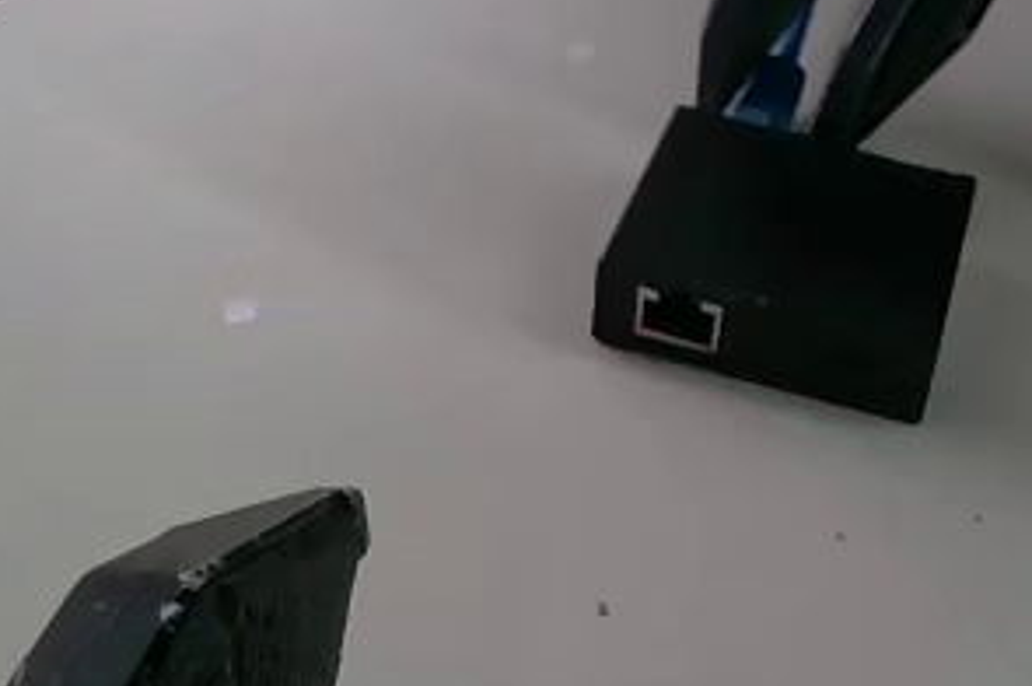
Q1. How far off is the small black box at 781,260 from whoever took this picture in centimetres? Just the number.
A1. 23.3

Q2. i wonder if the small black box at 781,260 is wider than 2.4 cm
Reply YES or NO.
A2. YES

